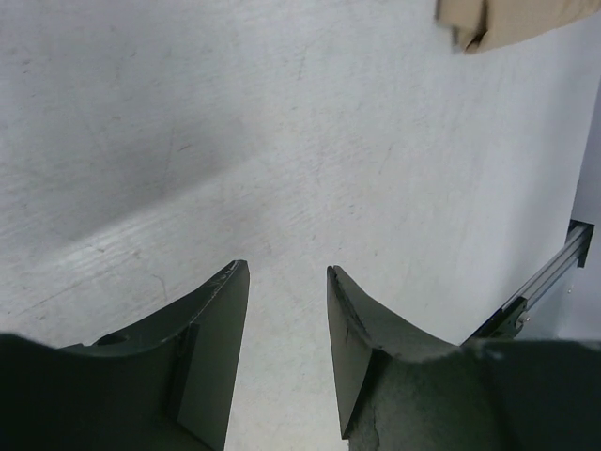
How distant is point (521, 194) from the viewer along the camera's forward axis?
0.429 m

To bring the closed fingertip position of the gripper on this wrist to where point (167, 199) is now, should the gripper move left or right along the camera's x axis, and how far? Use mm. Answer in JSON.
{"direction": "left", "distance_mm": 61}

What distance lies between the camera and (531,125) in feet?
1.278

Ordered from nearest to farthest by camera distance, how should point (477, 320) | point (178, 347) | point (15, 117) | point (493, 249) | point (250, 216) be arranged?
point (178, 347)
point (15, 117)
point (250, 216)
point (493, 249)
point (477, 320)

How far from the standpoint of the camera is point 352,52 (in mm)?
223

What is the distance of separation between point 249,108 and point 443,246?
0.823ft

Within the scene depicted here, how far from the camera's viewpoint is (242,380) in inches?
10.23

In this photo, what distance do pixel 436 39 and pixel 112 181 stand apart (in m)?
0.237

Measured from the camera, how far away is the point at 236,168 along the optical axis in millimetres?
203

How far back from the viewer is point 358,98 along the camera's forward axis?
0.779 feet

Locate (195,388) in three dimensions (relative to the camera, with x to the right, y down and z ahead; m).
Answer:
(-0.022, 0.035, 0.080)

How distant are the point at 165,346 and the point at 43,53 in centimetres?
13.6

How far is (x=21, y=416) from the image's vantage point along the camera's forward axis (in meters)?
0.035

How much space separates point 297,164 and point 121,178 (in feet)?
0.330

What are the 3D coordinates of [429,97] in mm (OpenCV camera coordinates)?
(100, -100, 278)

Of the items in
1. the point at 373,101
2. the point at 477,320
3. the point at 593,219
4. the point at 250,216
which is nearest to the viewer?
the point at 250,216

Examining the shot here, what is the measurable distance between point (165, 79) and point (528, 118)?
14.63 inches

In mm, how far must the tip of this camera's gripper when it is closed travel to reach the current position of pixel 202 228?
74

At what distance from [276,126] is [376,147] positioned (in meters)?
0.086

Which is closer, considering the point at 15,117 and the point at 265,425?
the point at 15,117

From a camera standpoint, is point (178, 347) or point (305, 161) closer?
point (178, 347)

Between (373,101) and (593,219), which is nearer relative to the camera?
(373,101)

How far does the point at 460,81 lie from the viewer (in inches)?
11.57

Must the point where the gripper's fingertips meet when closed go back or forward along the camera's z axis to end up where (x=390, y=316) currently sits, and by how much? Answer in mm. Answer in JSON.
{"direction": "back", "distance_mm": 59}

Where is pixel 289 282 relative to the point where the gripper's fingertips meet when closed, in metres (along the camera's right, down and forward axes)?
(-0.001, 0.020, 0.106)

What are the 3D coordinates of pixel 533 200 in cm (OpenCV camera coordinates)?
(29.5, -3.6, 45.4)

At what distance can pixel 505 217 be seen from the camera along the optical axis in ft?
1.383
